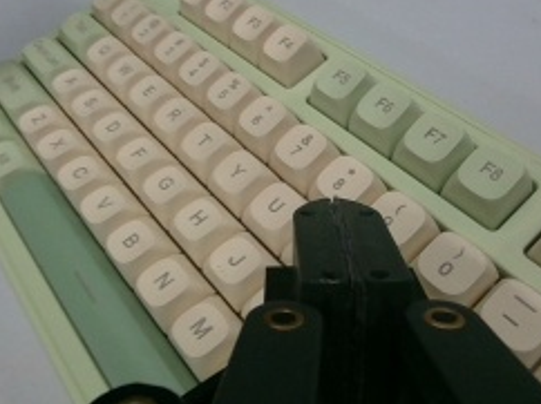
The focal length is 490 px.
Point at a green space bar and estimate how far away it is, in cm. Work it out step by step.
Pixel: (135, 356)
Edges: (64, 308), (115, 272)
Size in pixels = sqrt((115 - 64)**2 + (308 - 272)**2) = 62 px
True size ~ 1.7 cm
Depth = focal length * true size / size in pixels = 490 * 1.7 / 62 = 13.4 cm
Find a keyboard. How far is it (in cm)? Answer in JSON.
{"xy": [141, 143], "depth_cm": 16.7}
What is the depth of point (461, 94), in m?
0.198
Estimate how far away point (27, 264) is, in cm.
15.4
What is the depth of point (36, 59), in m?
0.207
